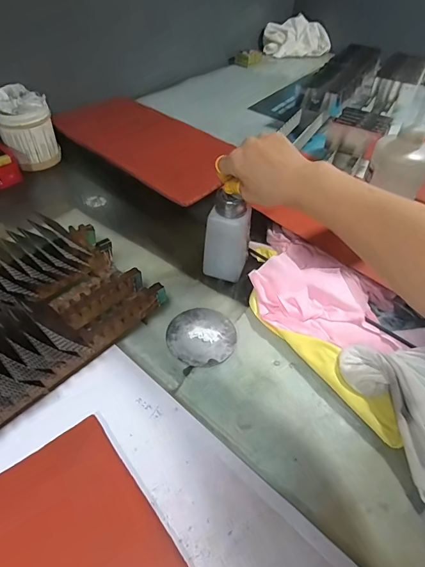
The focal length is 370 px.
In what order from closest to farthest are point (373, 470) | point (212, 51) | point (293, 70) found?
point (373, 470)
point (293, 70)
point (212, 51)

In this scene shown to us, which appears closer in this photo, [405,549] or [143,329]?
[405,549]

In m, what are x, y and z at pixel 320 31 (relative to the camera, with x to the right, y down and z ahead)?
(0.334, -0.781, 1.156)

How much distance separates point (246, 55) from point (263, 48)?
0.429 feet

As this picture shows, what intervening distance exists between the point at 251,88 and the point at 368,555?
3.242ft

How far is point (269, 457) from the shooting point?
0.37 m

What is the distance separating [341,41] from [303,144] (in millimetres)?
674

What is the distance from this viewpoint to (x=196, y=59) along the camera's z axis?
1393 mm

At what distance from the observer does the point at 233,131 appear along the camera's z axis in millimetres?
801

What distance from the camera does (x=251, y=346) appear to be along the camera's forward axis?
0.46 meters

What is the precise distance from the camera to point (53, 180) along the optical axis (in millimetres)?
774

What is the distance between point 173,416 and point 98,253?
0.24 meters

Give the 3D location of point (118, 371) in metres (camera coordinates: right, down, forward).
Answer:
(-0.108, 0.100, 0.426)

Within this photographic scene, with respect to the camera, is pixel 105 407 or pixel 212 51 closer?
pixel 105 407

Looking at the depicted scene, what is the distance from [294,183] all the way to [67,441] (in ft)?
1.11

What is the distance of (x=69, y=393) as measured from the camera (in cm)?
40.7

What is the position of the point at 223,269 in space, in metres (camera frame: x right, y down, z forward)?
(0.015, -0.019, 0.515)

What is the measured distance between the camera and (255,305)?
0.49 meters

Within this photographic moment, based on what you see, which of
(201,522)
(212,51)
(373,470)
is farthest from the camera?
(212,51)

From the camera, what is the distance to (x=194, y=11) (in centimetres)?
129.5

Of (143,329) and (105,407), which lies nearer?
(105,407)

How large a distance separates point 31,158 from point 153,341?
45.9 centimetres

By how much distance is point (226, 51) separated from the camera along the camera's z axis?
4.403 ft
